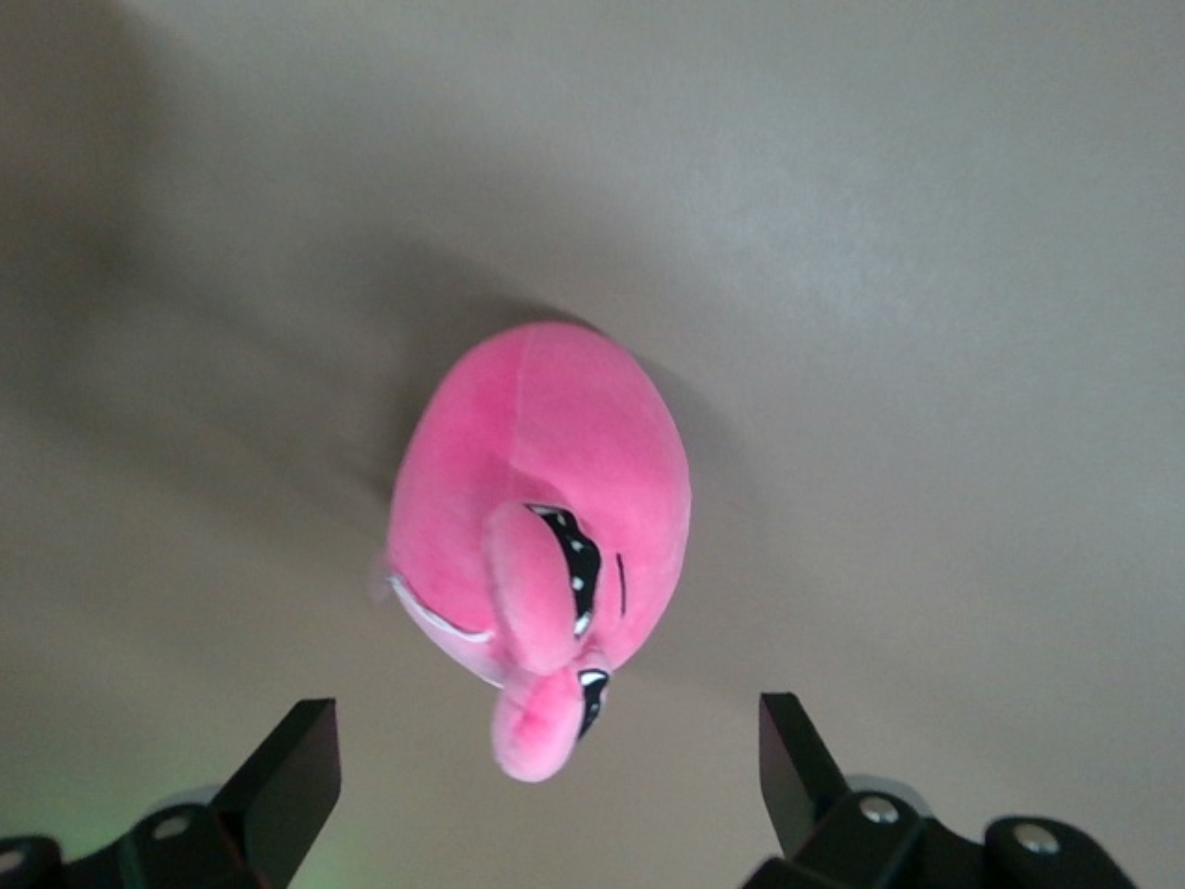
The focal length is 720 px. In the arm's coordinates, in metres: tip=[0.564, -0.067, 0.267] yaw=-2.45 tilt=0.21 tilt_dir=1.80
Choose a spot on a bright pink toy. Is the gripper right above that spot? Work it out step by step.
Bright pink toy: at (541, 508)
Going straight down, the gripper lands at: (599, 488)
Offset right in the image ≈ -0.019 m
Offset up in the image ≈ 0.003 m
Image right, in the arm's axes = (cos(yaw), sin(yaw)) = (cos(-2.45), sin(-2.45)) = (-0.770, -0.638)
Image up, in the arm's axes = (-sin(yaw), cos(yaw)) = (0.638, -0.770)
Move = offset right × image right + offset up × image up = -0.019 × (-0.770, -0.638) + 0.003 × (0.638, -0.770) = (0.017, 0.010) m
Goal = tip + move = (0.564, -0.067) + (0.017, 0.010) = (0.581, -0.057) m
Length of the move = √(0.017² + 0.010²) = 0.01972 m
Lined up (within 0.02 m)? 0.01972 < 0.02, so yes
